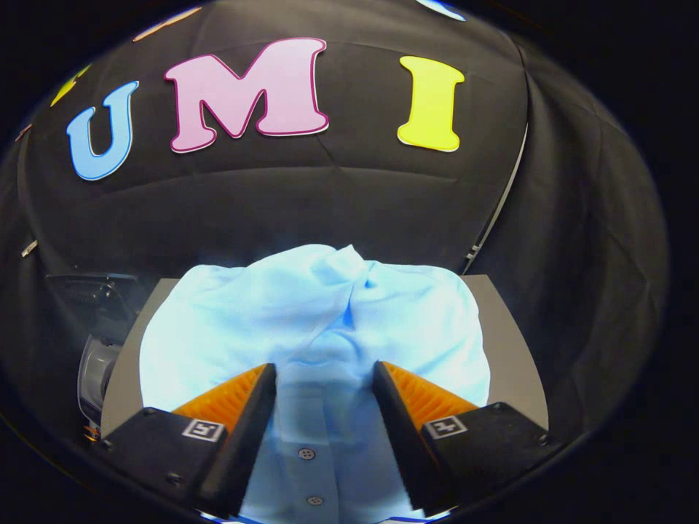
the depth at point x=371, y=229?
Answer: 59.7 centimeters
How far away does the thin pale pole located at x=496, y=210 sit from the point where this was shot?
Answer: 60.8 centimeters
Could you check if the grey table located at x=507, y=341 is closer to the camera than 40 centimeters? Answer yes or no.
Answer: Yes
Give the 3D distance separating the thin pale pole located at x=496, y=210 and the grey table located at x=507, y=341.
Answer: 57.5 centimeters
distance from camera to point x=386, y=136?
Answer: 44.2 centimeters
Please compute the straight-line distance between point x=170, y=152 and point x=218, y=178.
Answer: 15.2 centimeters
